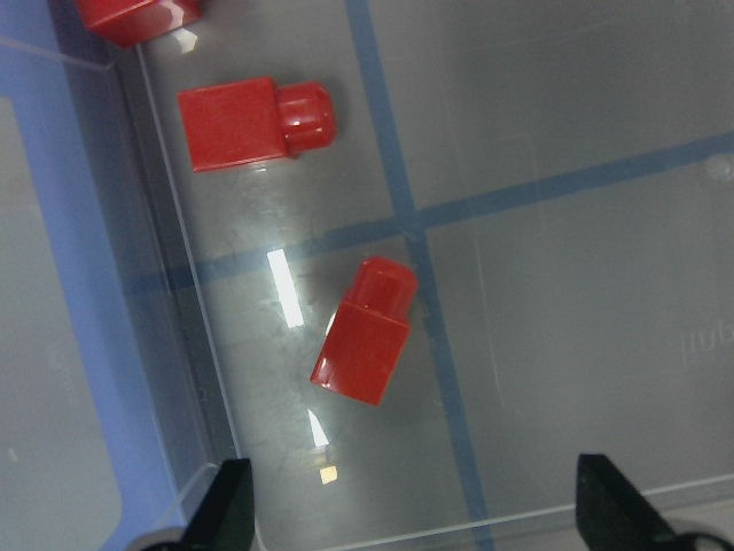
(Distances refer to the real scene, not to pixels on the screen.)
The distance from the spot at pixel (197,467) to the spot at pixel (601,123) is 243 mm.
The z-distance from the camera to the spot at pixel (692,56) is 231 mm.
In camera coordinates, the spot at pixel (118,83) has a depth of 231 mm.
